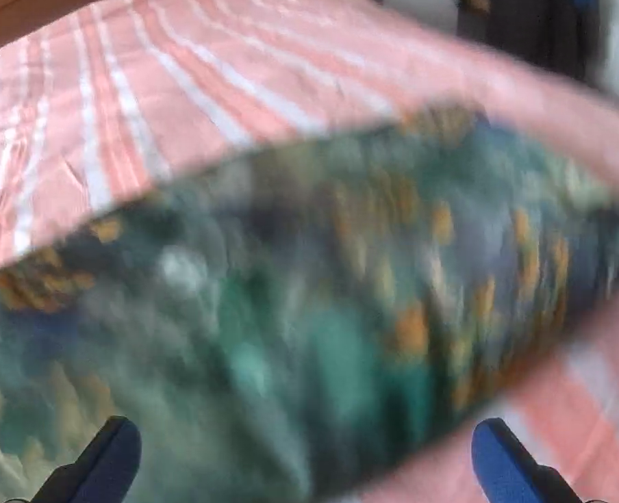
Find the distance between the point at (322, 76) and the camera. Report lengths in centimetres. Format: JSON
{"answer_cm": 68.7}
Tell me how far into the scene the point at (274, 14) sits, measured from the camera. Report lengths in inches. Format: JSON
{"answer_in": 43.1}
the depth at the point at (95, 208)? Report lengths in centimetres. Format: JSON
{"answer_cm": 46.6}
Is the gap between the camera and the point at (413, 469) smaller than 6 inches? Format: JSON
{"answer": false}
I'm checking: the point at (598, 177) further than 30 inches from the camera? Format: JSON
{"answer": false}
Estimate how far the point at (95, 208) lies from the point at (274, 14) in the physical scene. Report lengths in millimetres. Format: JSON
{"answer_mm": 913}
